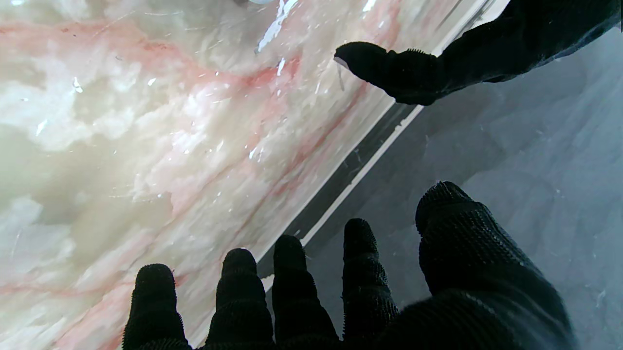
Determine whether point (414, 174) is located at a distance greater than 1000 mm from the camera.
no

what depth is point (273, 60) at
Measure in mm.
~231 mm

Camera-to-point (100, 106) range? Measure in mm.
~141 mm

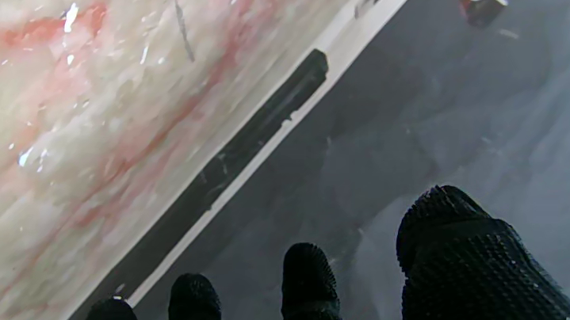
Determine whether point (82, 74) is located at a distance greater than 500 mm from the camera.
no

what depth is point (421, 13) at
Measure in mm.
~676 mm

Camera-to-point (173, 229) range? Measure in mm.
~565 mm

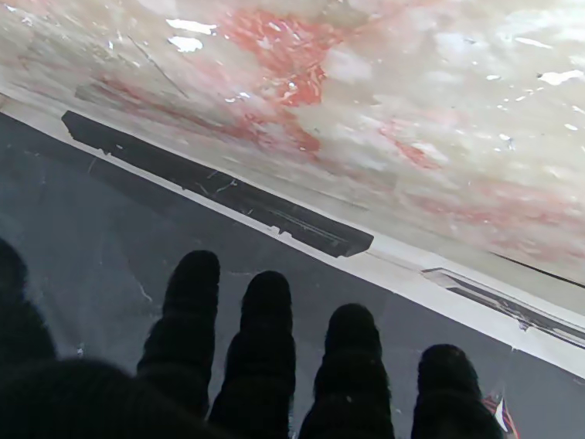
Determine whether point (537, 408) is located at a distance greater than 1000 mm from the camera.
no

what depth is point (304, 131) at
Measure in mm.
~373 mm

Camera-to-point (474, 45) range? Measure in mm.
~199 mm

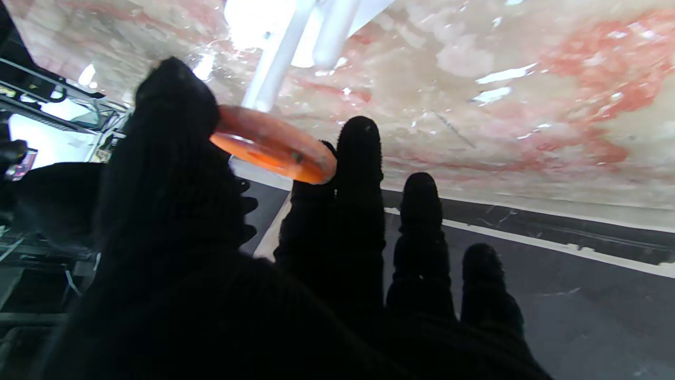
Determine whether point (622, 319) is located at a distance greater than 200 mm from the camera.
yes

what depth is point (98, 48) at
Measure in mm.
~398 mm

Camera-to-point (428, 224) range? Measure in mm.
~141 mm

